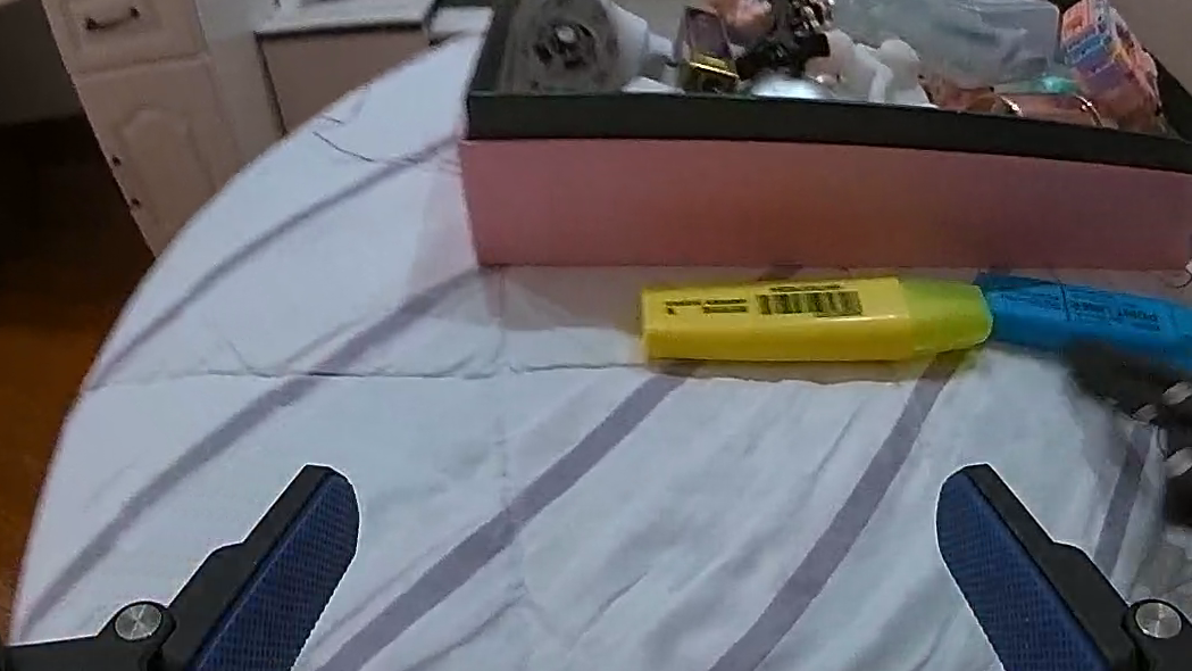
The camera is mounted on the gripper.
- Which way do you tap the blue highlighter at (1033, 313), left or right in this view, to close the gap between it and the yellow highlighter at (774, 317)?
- Left
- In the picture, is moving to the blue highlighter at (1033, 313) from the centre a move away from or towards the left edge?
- Away from
